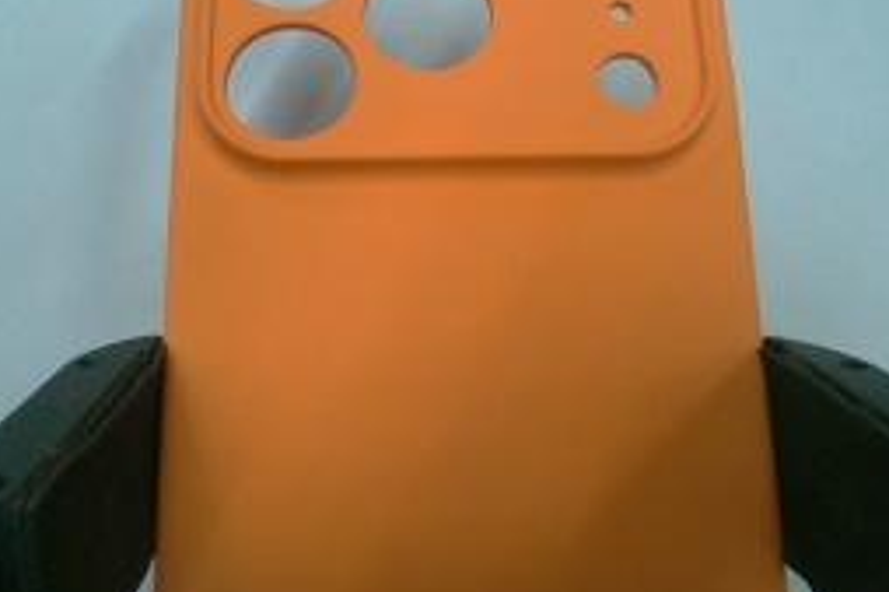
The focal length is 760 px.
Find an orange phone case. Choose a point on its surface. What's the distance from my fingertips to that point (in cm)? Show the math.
Where the fingertips would meet: pixel (443, 387), depth ≈ 11.4 cm
Orange phone case: pixel (467, 551), depth ≈ 8.1 cm
Ahead = object depth - fingertip depth = 8.1 - 11.4 = -3.3 cm
Right of the fingertips ≈ 0.0 cm
Down from the fingertips ≈ 1.5 cm
Distance = √(ahead² + right² + down²) = √((-3.3)² + 0.0² + 1.5²) = 3.6 cm
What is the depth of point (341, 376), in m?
0.084
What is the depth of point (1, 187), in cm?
13.7
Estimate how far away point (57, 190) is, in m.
0.137
